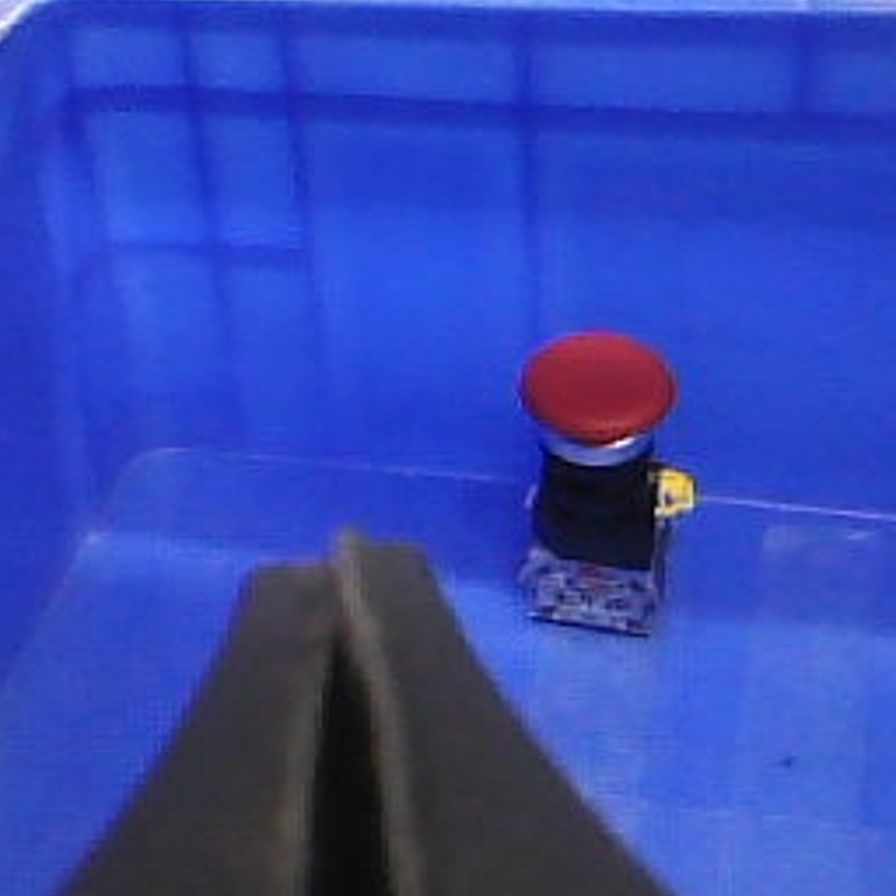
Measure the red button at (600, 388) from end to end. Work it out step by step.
True size: about 3.6 cm
Endpoints: (523, 388), (673, 388)
Apparent size = 673 - 523 = 150 px
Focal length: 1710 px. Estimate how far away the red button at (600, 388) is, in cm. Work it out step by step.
Depth = focal length * true size / apparent size = 1710 * 3.6 / 150 = 41.0 cm
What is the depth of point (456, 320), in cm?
47.3
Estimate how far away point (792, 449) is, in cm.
46.7
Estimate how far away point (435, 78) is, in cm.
43.5
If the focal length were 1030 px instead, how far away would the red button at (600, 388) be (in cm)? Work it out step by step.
Depth = focal length * true size / apparent size = 1030 * 3.6 / 150 = 24.7 cm
